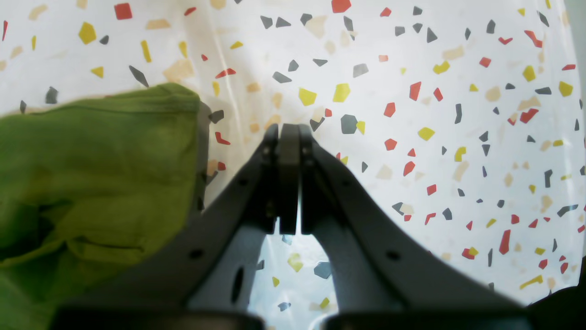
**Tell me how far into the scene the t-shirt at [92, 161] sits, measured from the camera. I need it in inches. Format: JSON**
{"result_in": 5.8}

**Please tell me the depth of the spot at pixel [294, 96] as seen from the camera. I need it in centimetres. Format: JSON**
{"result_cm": 17.5}

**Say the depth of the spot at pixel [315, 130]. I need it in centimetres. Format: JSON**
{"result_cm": 18.0}

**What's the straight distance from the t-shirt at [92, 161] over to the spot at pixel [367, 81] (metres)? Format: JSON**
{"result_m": 0.184}

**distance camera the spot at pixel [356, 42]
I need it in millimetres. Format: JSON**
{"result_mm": 177}

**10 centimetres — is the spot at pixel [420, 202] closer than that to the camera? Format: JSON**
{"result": false}

